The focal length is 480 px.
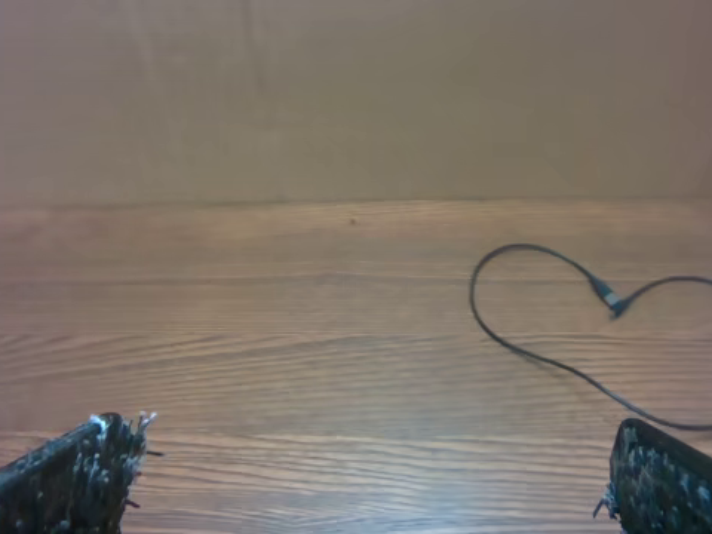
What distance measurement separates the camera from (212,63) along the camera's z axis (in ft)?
2.002

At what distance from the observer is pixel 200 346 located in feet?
1.821

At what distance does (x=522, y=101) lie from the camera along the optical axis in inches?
24.05

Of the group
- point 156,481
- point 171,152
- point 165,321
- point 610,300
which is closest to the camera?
point 156,481

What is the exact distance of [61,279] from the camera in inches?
25.80

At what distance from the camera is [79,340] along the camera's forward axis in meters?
0.575

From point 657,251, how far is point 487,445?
36.9cm

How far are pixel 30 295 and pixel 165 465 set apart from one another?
0.335m

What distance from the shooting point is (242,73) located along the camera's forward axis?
24.26 inches

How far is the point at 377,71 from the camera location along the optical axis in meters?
0.601

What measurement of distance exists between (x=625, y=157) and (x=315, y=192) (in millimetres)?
447

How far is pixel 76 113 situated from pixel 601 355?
73.3 centimetres

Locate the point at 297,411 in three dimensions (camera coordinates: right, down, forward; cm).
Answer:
(-5.8, 14.5, 48.5)

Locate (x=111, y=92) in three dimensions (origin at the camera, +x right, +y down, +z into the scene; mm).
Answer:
(-321, -230, 647)

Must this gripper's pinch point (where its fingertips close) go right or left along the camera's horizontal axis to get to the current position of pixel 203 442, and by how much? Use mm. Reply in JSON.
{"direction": "left", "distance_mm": 150}

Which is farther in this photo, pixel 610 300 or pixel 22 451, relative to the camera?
pixel 610 300

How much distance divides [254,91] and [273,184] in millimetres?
143

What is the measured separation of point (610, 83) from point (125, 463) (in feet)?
2.201

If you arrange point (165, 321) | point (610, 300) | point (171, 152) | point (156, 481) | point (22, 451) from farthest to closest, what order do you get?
point (171, 152) > point (165, 321) > point (610, 300) > point (22, 451) > point (156, 481)

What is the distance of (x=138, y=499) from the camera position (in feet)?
1.430

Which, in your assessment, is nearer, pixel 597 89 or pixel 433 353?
pixel 433 353

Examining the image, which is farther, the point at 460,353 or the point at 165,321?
the point at 165,321

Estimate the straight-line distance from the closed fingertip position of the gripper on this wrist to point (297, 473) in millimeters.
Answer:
383

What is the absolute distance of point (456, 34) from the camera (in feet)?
1.849

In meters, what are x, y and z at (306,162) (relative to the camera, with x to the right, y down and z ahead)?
(-0.070, -0.150, 0.696)

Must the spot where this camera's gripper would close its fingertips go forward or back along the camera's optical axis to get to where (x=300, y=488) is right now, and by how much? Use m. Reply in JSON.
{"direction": "forward", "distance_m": 0.336}

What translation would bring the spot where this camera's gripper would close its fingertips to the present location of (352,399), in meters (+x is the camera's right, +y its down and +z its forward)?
(-0.008, 0.100, 0.395)
